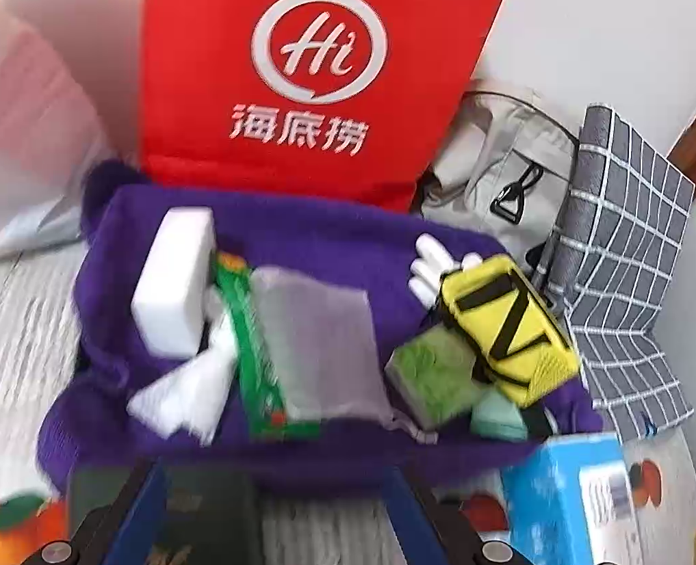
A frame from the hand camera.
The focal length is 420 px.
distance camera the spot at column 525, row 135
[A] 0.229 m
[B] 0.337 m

B

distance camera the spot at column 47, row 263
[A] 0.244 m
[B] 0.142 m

A

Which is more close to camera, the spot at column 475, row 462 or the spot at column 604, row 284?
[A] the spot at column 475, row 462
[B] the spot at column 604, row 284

A

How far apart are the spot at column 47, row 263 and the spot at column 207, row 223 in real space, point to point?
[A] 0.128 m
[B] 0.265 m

A

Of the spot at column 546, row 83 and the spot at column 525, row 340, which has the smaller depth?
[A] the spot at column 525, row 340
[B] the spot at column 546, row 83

A

